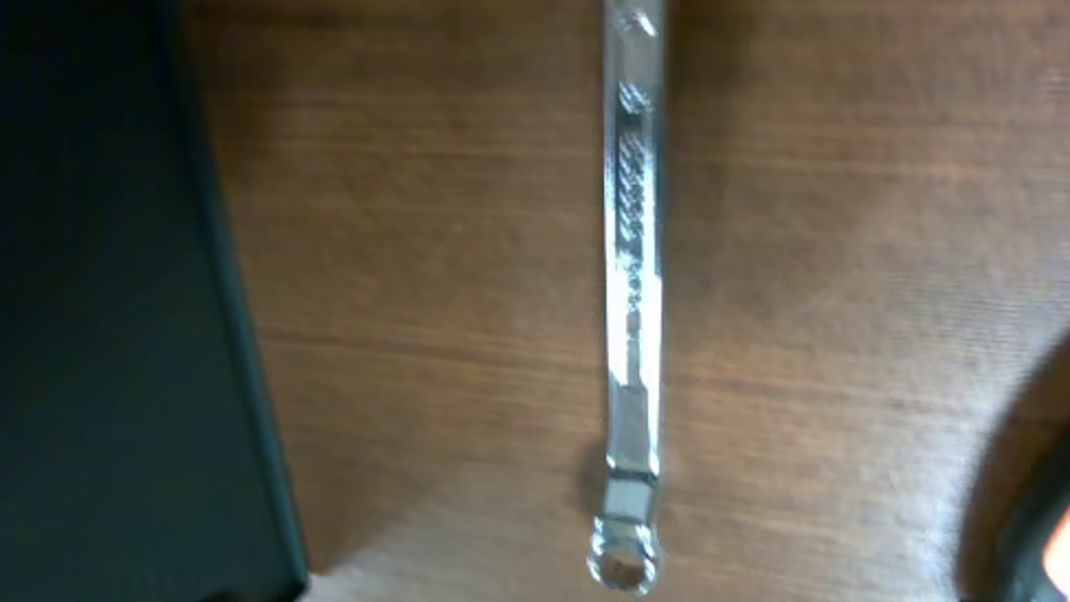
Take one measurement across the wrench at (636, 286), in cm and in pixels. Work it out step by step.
True size: about 1.1 cm
Opposite edges: (608, 286), (663, 286)
Apparent size = 663 - 608 = 55 px
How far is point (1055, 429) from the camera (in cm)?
13.2
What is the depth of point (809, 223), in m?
0.129
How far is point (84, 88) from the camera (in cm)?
12.8
